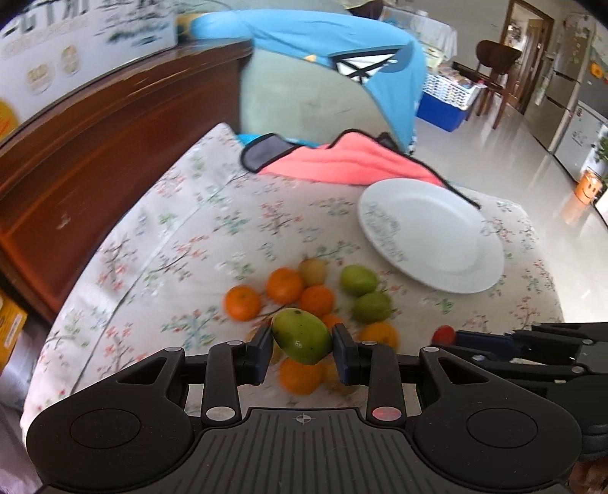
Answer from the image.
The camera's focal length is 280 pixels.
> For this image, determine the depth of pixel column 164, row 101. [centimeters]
It's about 26.7 centimeters away.
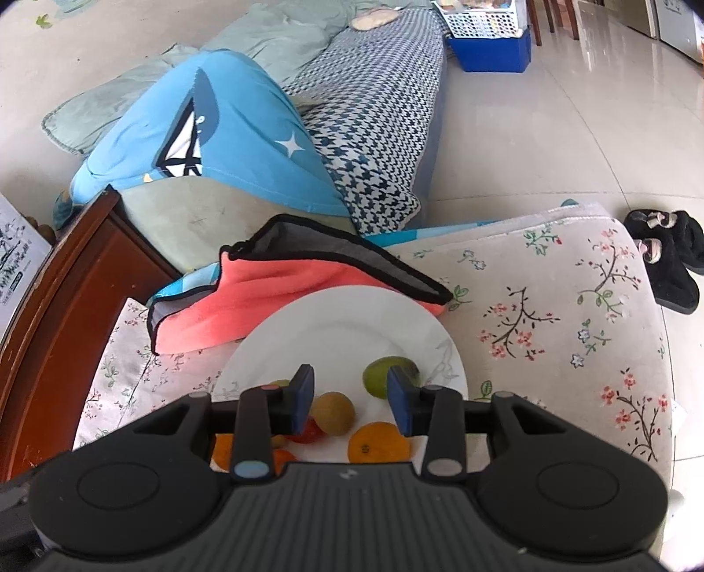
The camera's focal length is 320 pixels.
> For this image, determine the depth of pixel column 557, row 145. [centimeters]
It's about 73.4 centimeters away.
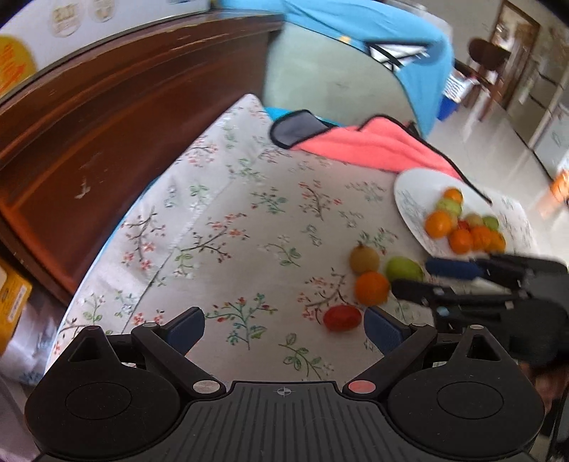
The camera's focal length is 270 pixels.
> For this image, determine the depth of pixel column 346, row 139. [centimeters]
It's about 33.2 centimeters away.
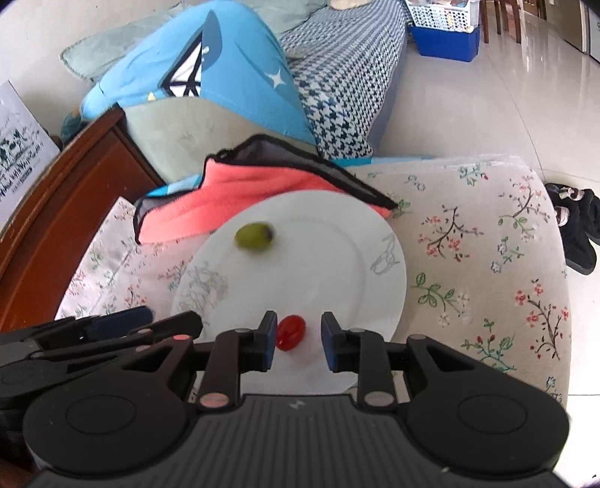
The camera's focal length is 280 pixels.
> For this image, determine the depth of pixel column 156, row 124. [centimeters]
It's about 37.0 centimeters away.
